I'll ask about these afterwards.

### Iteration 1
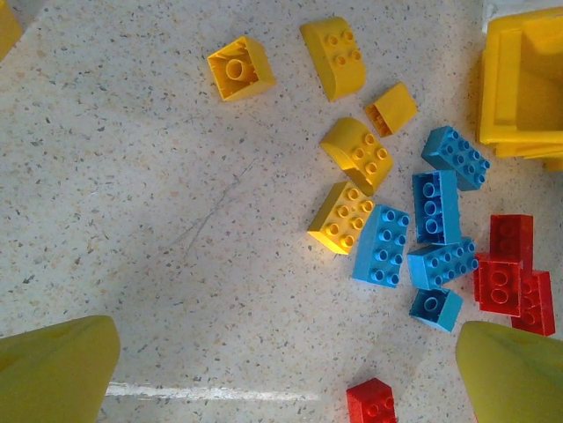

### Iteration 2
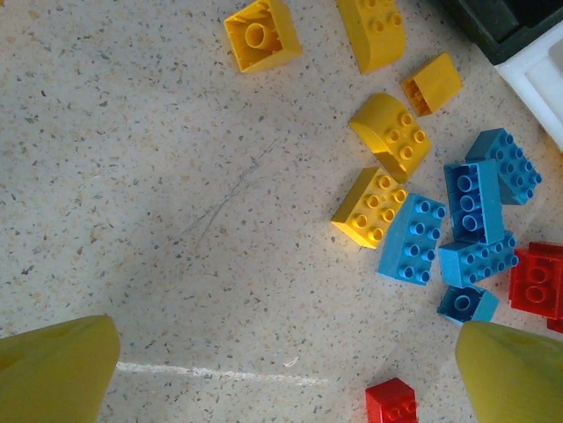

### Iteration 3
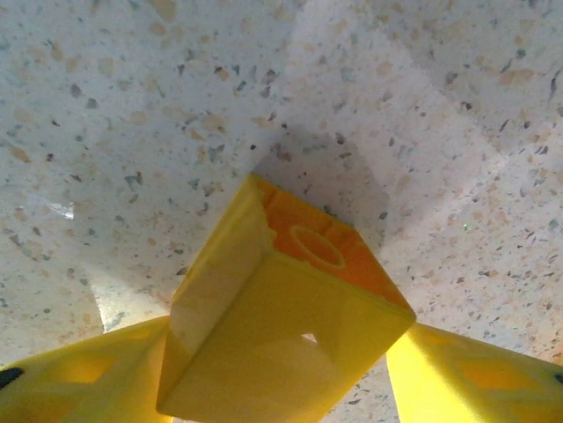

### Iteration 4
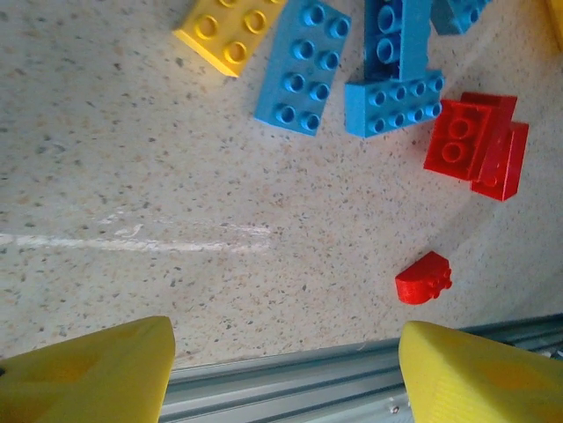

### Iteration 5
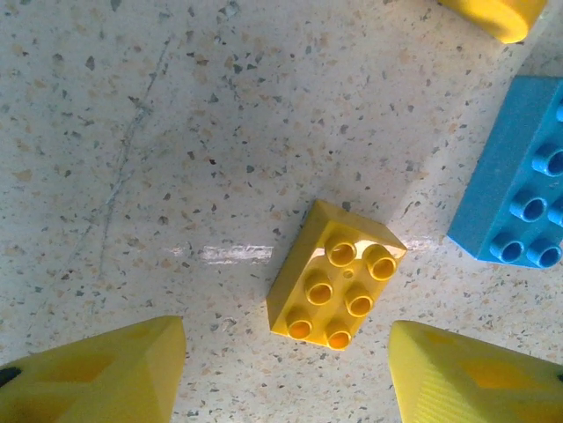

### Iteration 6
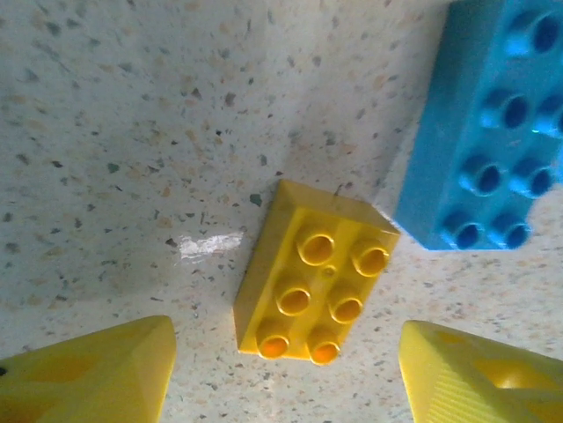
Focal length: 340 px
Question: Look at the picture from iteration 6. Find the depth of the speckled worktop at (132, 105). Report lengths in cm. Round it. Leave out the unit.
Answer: 8

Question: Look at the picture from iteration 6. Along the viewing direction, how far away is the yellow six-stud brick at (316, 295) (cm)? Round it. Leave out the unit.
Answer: 10

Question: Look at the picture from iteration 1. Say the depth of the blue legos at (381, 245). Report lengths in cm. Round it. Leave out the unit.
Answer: 27

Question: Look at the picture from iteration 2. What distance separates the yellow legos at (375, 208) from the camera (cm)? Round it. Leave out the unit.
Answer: 23

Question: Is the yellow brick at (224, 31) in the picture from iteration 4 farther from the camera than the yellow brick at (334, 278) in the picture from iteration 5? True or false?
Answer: true

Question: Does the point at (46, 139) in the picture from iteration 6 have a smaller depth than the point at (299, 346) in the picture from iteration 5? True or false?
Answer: true

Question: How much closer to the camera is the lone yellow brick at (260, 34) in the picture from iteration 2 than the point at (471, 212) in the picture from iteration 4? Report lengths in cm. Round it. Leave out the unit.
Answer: 13

